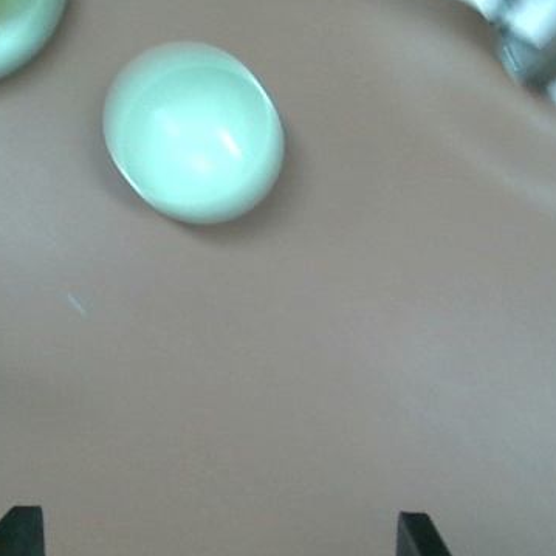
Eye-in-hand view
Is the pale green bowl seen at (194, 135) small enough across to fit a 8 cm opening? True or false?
false
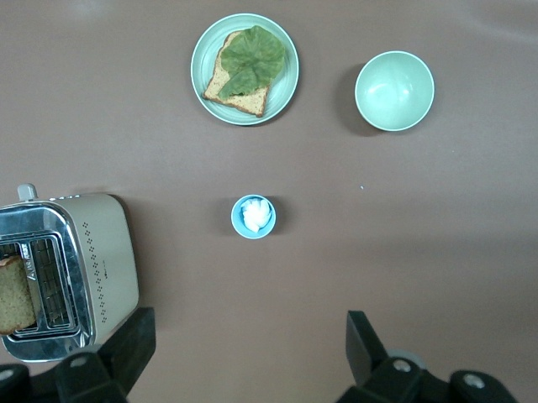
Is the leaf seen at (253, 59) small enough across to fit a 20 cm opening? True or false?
true
